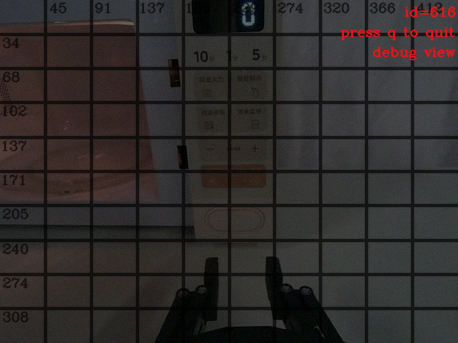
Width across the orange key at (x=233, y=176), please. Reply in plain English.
My estimate is 2.2 cm.
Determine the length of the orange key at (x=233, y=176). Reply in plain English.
I'd guess 5.7 cm.
